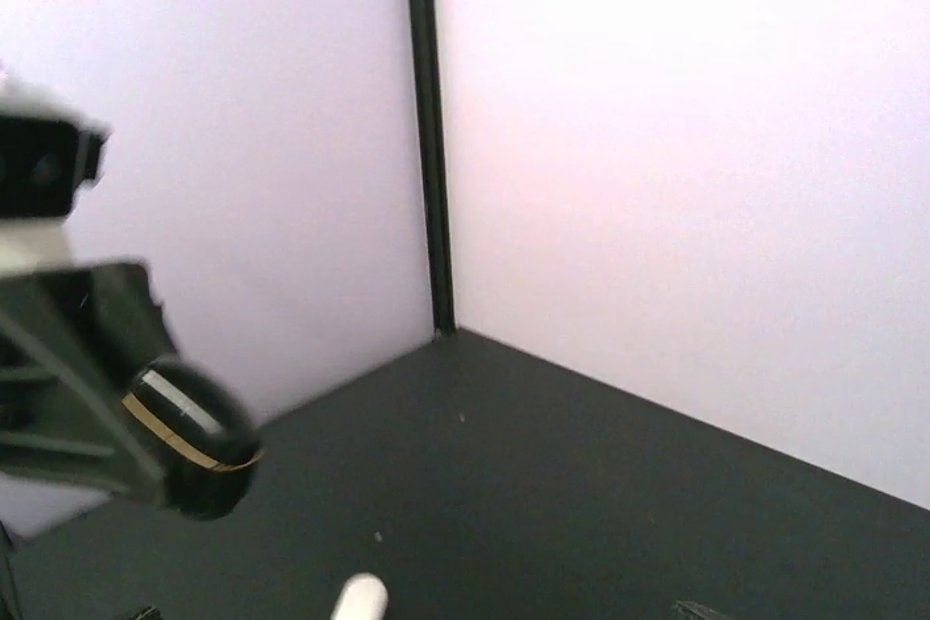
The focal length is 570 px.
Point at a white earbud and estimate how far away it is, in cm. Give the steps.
Location: (359, 606)
Edges: (336, 603), (387, 603)
Span in pixels = 387 - 336 = 51 px
Physical span ≈ 4.5 cm
Depth = focal length * physical span / span in pixels = 570 * 4.5 / 51 = 50.3 cm
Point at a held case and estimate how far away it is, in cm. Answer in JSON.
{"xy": [188, 448], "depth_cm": 17.0}
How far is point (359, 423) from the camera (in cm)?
78.3
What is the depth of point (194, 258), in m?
0.754
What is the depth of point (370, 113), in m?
0.862
